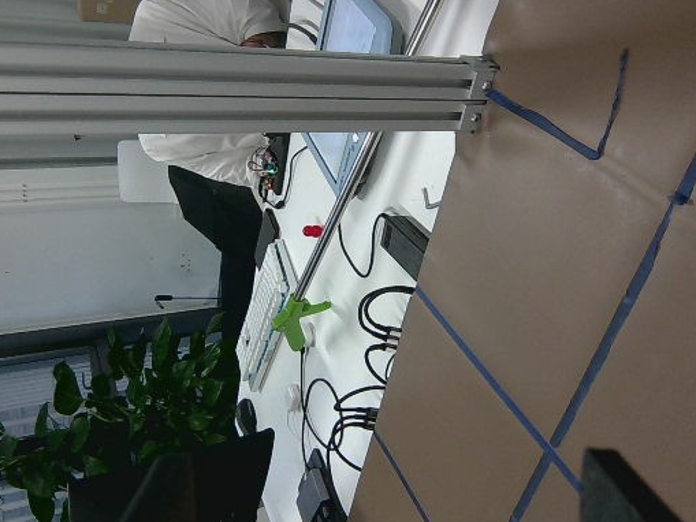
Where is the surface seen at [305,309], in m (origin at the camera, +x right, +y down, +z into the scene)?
(-0.072, 0.082, 1.076)

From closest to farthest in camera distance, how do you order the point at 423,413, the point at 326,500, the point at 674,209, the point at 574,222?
the point at 674,209 → the point at 574,222 → the point at 423,413 → the point at 326,500

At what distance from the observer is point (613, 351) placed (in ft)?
1.602

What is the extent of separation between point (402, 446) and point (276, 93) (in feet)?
1.606

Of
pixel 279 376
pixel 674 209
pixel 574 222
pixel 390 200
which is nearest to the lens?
pixel 674 209

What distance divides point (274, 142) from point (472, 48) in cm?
62.9

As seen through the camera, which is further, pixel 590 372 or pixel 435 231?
pixel 435 231

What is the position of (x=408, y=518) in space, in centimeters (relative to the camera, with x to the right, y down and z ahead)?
(7.4, 31.8, 80.0)

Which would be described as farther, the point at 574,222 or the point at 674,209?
the point at 574,222

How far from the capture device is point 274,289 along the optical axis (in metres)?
1.308

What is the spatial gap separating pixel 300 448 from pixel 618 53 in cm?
107.3

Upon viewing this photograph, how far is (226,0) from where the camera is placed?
58.70 inches

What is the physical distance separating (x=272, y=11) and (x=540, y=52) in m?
1.124

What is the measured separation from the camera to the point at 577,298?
20.27 inches

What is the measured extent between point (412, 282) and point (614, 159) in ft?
1.430

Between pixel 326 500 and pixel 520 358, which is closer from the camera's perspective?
pixel 520 358

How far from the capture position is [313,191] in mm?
1138

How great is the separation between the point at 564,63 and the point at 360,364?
0.650 meters

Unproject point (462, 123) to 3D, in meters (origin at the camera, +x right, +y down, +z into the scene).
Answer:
(0.105, -0.126, 0.579)

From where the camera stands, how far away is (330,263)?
3.649 feet

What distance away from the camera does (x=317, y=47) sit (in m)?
0.996

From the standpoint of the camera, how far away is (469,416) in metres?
0.662

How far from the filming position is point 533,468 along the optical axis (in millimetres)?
582
